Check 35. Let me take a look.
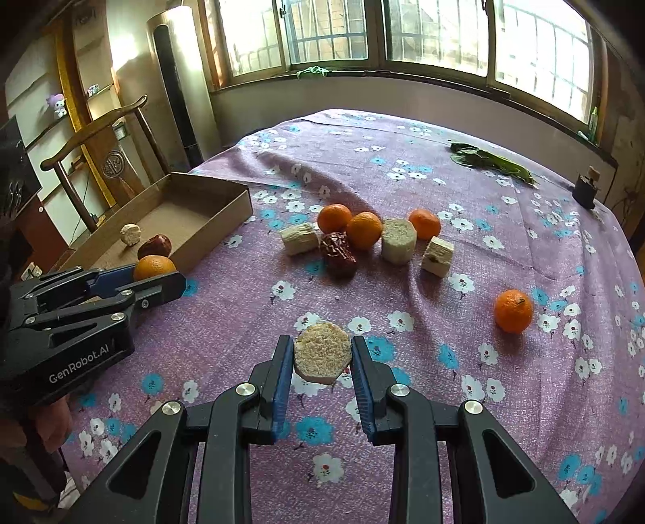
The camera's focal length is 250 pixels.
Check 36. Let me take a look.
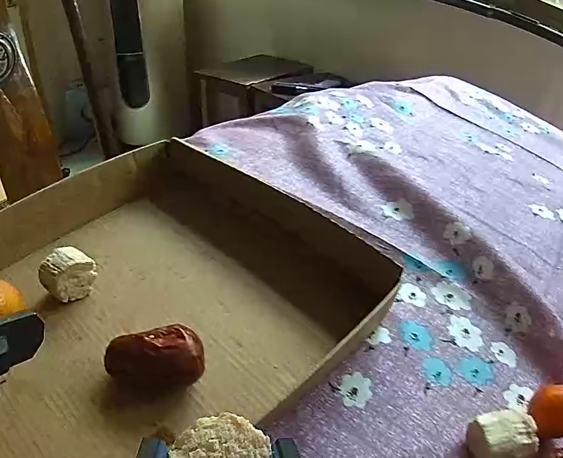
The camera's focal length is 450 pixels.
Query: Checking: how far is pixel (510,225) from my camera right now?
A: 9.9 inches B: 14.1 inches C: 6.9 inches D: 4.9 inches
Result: B
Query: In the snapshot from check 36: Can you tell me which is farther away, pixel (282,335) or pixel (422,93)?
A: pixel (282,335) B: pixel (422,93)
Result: B
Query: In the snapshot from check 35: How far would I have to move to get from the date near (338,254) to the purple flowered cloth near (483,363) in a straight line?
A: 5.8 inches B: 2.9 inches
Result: A
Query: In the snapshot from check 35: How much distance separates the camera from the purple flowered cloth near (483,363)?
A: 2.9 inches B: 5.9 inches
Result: B
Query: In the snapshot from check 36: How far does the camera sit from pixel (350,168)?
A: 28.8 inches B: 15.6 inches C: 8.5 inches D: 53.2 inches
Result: B
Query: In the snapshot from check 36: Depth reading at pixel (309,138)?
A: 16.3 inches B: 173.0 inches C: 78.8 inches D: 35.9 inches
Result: A
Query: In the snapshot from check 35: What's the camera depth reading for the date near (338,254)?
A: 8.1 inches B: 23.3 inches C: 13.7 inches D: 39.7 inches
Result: A
